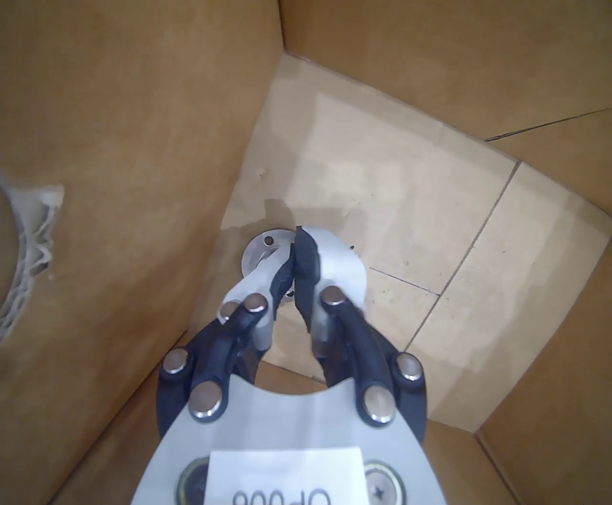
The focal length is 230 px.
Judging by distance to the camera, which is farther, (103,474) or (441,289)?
(441,289)

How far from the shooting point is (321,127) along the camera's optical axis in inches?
6.54

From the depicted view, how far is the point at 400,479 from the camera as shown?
0.050 m

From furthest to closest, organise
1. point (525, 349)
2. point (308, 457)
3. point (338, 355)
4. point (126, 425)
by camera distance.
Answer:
point (525, 349), point (126, 425), point (338, 355), point (308, 457)

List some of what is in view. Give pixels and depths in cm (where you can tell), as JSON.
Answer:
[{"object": "round silver metal fitting", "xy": [261, 251], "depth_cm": 18.3}, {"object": "torn hand-hole", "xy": [24, 258]}]

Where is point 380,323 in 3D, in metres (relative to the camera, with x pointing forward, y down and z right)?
(0.200, 0.069, 0.073)

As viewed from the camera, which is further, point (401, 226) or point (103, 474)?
point (401, 226)

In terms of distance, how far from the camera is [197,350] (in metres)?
0.076

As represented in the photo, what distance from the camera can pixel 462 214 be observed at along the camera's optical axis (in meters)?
0.178

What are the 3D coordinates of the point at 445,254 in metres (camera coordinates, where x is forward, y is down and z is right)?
(0.186, 0.008, 0.122)

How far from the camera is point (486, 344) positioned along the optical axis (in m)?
0.202

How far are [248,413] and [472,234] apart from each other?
0.205m

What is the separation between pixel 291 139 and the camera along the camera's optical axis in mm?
168

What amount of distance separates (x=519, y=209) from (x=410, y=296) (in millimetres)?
115

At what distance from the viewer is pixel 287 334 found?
20.4 cm

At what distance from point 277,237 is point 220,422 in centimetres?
13.4

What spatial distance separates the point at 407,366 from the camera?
6.9 centimetres

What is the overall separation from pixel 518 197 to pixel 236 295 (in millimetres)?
227
